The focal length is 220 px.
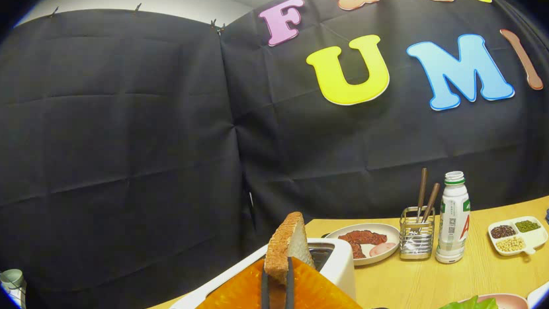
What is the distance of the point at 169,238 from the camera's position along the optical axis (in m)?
0.74

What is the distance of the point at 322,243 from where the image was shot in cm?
22.9

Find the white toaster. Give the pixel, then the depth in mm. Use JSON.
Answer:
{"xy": [336, 262], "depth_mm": 178}

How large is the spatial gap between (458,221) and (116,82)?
118.3cm

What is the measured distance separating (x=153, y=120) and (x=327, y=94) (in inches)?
28.60

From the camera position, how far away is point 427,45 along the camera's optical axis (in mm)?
547

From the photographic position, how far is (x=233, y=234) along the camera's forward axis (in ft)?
3.23

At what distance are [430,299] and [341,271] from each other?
24.2cm

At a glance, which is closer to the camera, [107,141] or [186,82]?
[107,141]

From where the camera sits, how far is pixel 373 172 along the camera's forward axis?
0.73 metres

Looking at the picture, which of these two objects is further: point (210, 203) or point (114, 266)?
point (210, 203)

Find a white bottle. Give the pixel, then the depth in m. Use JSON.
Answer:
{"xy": [452, 217], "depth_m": 0.274}

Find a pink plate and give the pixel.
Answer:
(512, 305)

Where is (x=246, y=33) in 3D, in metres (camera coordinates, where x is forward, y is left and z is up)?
(1.079, 0.167, 0.822)

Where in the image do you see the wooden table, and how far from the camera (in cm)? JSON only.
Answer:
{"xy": [419, 285], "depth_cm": 25.0}

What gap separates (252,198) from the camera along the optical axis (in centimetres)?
110.4

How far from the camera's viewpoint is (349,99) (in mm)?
772

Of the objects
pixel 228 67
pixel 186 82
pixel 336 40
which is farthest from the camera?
pixel 228 67

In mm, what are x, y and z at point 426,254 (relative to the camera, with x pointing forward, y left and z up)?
(325, -323, -232)

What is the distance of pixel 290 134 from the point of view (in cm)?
94.6

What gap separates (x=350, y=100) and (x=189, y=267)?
1.03 metres
